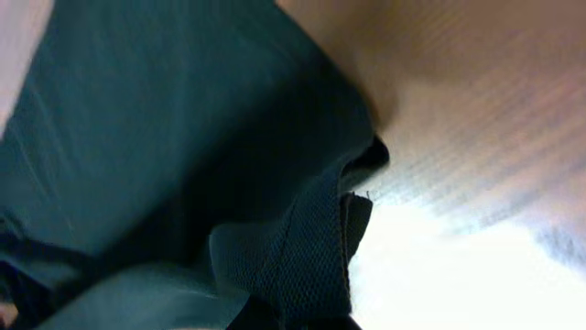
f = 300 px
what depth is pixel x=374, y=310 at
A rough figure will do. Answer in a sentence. The range from the camera to pixel x=374, y=310 is 20 cm.
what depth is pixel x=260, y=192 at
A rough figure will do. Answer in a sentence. The range from the camera to pixel x=260, y=192 is 22 cm.
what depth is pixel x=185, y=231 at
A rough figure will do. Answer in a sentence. The range from the camera to pixel x=185, y=231 is 26 cm.
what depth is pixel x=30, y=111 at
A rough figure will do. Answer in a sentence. The range from the camera to pixel x=30, y=111 is 32 cm.
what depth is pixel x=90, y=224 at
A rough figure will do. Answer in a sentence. The range from the camera to pixel x=90, y=224 is 32 cm.
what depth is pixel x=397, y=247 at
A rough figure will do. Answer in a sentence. The range from the camera to pixel x=397, y=247 is 18 cm.
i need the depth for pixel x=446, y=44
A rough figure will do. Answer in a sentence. The camera is separated from pixel x=446, y=44 by 15 cm.
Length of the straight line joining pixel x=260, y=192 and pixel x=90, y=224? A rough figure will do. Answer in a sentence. The Euclidean distance from pixel x=260, y=192 to pixel x=90, y=224 measures 23 cm.
